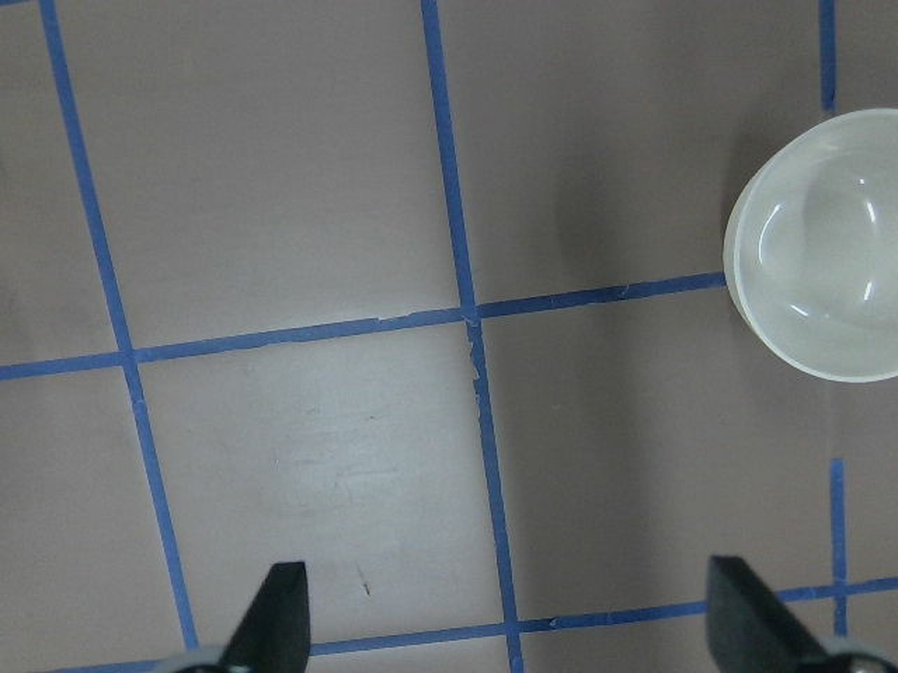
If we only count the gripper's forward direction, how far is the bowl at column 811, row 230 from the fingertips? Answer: About 28.1cm
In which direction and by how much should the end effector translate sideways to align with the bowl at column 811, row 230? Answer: Right by 22.1cm
